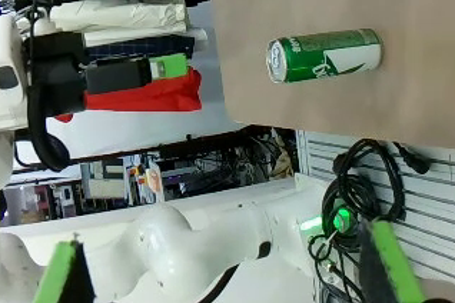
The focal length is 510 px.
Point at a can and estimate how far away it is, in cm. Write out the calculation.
Location: (324, 56)
Endpoints: (266, 63), (381, 49)
Apparent size = √((381 - 266)² + (63 - 49)²) = 116 px
Actual size ≈ 14.0 cm
Depth = focal length · actual size / apparent size = 510 · 14.0 / 116 = 61.6 cm
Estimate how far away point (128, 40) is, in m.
2.088
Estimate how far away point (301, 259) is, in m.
1.006
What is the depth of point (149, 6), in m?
2.008
